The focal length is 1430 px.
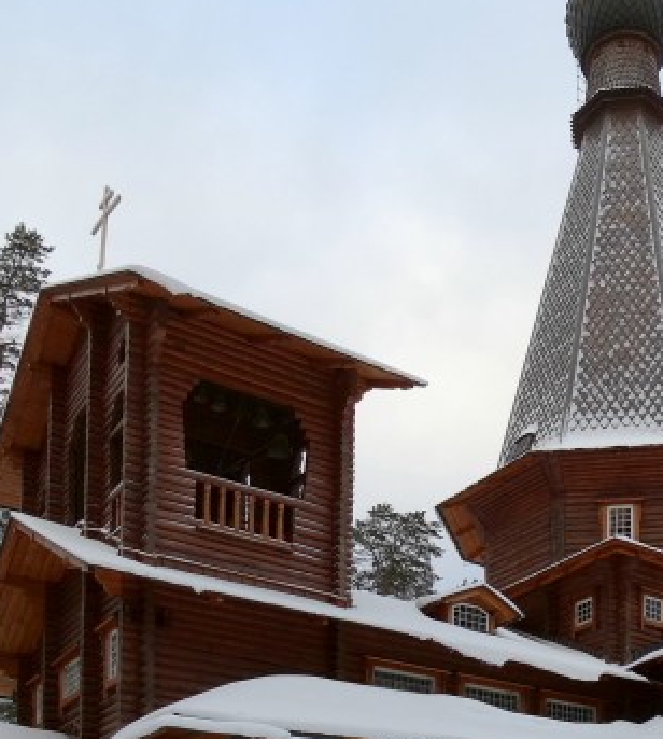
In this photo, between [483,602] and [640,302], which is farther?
[640,302]

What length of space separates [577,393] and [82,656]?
11333 mm

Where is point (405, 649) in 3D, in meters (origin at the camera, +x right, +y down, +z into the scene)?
(0.99, 3.72, 19.00)

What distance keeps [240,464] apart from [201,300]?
5.69 meters

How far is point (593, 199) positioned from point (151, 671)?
625 inches

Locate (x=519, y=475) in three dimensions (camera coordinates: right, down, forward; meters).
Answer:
(3.42, 1.92, 25.73)

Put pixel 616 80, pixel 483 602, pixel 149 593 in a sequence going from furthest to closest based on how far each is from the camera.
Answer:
pixel 616 80
pixel 483 602
pixel 149 593

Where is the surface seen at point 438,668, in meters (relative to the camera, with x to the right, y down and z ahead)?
(1.44, 4.04, 19.25)

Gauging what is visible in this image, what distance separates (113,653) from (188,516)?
181 centimetres

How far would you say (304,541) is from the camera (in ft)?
61.3

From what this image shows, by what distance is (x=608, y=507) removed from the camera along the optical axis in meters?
24.7

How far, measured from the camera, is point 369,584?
4106 centimetres

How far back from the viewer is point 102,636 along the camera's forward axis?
17.6 meters

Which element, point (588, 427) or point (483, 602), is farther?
point (588, 427)

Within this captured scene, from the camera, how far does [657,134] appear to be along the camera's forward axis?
29839 mm

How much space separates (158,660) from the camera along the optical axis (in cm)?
1674

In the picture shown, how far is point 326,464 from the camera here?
19.1m

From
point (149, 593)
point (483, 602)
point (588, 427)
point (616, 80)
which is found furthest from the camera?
point (616, 80)

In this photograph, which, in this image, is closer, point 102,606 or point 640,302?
point 102,606

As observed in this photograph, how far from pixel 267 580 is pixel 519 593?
25.1 feet

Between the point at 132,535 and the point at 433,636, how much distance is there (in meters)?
4.12

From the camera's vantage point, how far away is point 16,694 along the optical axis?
72.5ft

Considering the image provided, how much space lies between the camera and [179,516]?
1743 centimetres
